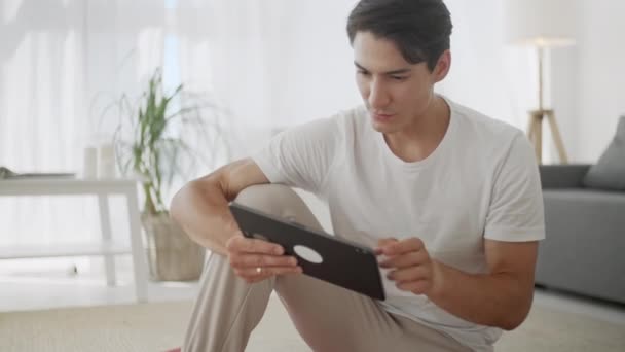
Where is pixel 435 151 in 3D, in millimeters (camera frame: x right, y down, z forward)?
(228, -45, 1562)

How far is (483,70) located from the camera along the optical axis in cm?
486

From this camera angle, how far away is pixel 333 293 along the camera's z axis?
1543 mm

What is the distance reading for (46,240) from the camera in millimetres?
3830

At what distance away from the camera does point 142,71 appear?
399cm

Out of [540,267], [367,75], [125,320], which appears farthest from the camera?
[540,267]

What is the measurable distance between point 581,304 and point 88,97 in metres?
2.32

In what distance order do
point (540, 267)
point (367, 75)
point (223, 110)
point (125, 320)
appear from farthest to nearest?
point (223, 110) > point (540, 267) > point (125, 320) > point (367, 75)

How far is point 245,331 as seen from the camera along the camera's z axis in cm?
149

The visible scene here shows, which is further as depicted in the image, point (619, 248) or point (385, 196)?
point (619, 248)

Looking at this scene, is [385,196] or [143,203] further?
[143,203]

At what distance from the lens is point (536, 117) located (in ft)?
14.3

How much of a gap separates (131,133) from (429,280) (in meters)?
2.85

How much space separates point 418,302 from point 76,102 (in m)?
2.67

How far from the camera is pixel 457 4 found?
477 centimetres

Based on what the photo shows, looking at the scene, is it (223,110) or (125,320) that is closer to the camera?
(125,320)

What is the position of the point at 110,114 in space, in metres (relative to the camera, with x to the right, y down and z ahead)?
(-0.94, -0.28, 3.91)

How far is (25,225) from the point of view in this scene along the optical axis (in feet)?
12.4

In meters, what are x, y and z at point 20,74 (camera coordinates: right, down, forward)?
(-1.30, -0.45, 3.76)

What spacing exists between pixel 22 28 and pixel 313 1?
1470 millimetres

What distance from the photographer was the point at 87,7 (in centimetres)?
388

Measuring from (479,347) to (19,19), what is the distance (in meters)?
2.88

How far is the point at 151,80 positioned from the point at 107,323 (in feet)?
4.23
